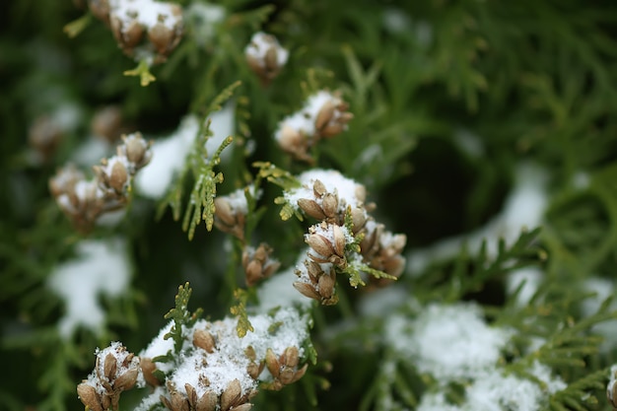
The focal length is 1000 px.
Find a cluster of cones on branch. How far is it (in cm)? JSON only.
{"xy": [321, 238], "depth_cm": 23.5}
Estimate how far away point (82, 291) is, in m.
0.309
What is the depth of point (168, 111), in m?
0.352
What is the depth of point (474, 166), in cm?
35.0
